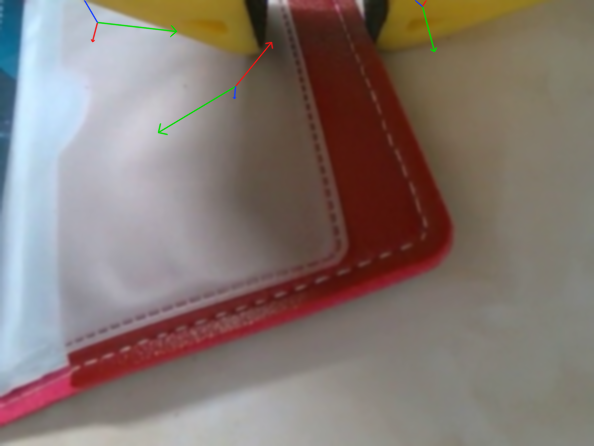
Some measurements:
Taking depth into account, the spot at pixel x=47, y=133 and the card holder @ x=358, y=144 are 2.4 inches apart.
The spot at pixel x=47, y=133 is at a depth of 4.0 inches.
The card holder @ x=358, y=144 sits 3.0 inches from the camera.
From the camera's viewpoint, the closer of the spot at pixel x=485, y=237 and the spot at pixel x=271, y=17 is the spot at pixel x=485, y=237.
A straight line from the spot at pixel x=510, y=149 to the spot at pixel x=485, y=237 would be 0.6 inches long.
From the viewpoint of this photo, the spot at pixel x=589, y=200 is 2.6 inches away.
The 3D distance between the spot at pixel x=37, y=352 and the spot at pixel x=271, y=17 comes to 2.7 inches.
